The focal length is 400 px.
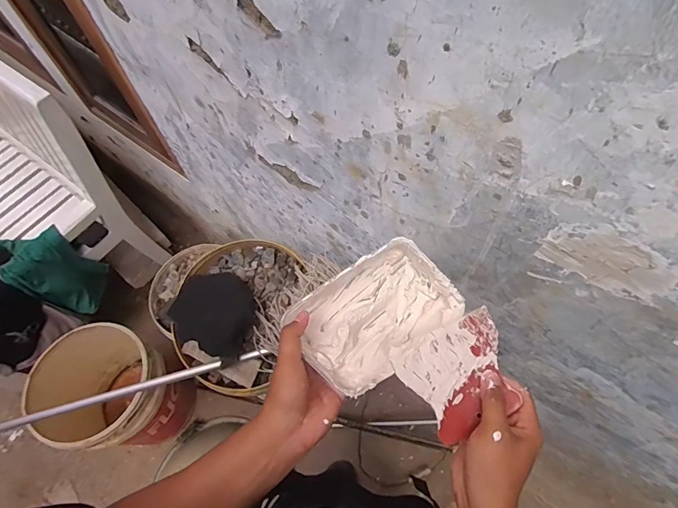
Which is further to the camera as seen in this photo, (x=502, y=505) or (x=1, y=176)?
(x=1, y=176)

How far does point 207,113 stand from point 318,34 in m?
0.418

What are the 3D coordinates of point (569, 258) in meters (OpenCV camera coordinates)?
(0.250, 0.005, 0.437)

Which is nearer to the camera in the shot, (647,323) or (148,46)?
(647,323)

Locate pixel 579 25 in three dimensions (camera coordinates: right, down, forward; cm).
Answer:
(16.0, -15.3, 26.8)

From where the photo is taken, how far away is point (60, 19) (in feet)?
5.980

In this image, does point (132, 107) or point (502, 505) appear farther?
point (132, 107)

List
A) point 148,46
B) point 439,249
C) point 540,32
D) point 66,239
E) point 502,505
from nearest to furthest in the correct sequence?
point 540,32
point 502,505
point 439,249
point 148,46
point 66,239

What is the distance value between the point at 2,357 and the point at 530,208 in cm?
148.5

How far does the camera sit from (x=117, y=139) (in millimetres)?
1505

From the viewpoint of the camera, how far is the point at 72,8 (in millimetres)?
809

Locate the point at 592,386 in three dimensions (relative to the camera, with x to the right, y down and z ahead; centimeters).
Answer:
(38.3, 20.1, 60.8)

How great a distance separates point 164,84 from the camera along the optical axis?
82.1 cm

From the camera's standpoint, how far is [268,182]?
833 millimetres

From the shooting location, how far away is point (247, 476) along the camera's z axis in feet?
1.252

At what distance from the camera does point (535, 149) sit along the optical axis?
1.183ft

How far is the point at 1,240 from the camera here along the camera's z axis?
52.85 inches

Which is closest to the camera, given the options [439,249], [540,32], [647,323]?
[540,32]

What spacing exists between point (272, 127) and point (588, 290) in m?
0.498

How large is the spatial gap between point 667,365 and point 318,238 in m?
0.608

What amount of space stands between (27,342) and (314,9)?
1.334 meters

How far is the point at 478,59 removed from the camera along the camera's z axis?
33.1 centimetres

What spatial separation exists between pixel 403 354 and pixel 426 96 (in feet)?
0.850
